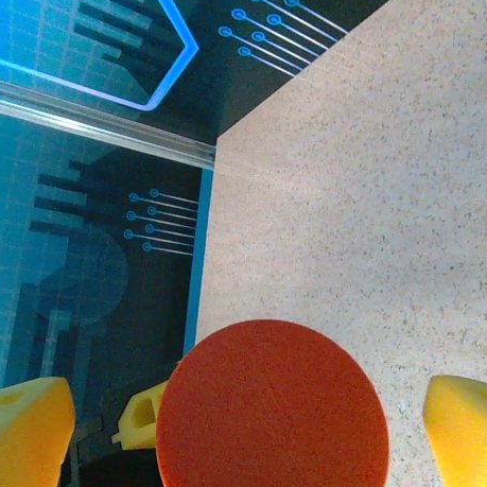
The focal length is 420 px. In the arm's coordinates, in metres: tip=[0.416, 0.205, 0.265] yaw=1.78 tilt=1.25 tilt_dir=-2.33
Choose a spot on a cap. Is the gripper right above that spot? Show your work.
Cap: pixel (272, 420)
Going straight down, the gripper lands at: (247, 398)
Error right in the picture: about 0.002 m
Error up in the picture: about -0.006 m
Picture right, in the arm's axes = (cos(yaw), sin(yaw)) = (cos(1.78), sin(1.78)) = (-0.208, 0.978)
Picture up, in the arm's axes = (-sin(yaw), cos(yaw)) = (-0.978, -0.208)
Move = error right * picture right + error up * picture up = 0.002 * (-0.208, 0.978) + (-0.006) * (-0.978, -0.208) = (0.005, 0.003) m
Goal = tip + move = (0.416, 0.205) + (0.005, 0.003) = (0.421, 0.208) m
Length of the move = sqrt(0.005^2 + 0.003^2) = 0.006 m
Lined up (within 0.02 m)? 0.006 < 0.02, so yes
